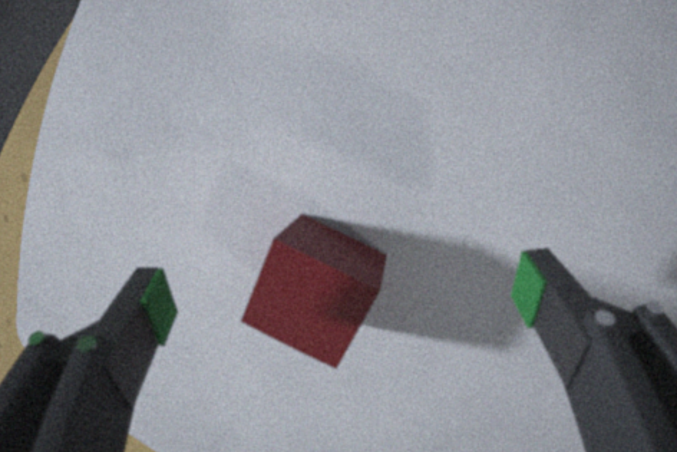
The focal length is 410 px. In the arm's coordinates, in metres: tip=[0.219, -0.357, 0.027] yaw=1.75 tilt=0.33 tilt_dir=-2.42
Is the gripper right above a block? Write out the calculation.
Block: at (314, 290)
Going straight down, the gripper lands at: (364, 235)
Offset right in the image ≈ -0.012 m
Offset up in the image ≈ -0.008 m
Image right, in the arm's axes = (cos(yaw), sin(yaw)) = (cos(1.75), sin(1.75)) = (-0.178, 0.984)
Image up, in the arm's axes = (-sin(yaw), cos(yaw)) = (-0.984, -0.178)
Move = offset right × image right + offset up × image up = -0.012 × (-0.178, 0.984) + (-0.008) × (-0.984, -0.178) = (0.010, -0.010) m
Goal = tip + move = (0.219, -0.357) + (0.010, -0.010) = (0.229, -0.367) m
Length of the move = √(0.010² + (-0.010)²) = 0.014 m
Lined up (within 0.02 m)? 0.014 < 0.02, so yes
